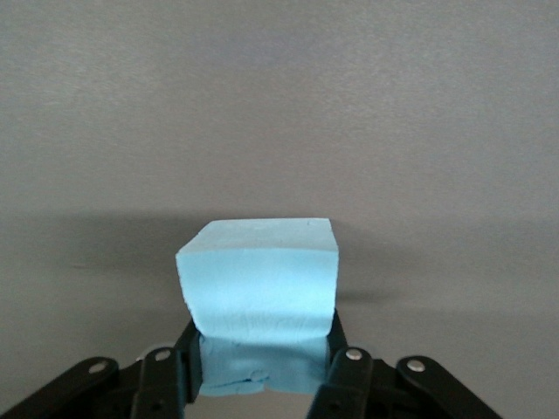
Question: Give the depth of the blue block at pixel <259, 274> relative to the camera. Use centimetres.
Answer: 12.5 cm

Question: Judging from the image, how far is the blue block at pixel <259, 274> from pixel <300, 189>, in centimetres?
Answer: 6.9 cm

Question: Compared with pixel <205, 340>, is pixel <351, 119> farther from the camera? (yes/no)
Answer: yes

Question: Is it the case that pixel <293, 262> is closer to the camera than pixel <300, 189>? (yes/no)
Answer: yes

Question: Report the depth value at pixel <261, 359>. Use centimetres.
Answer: 13.2 cm

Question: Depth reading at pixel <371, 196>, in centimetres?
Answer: 18.3 cm

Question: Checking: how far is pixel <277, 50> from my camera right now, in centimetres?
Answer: 17.1 cm

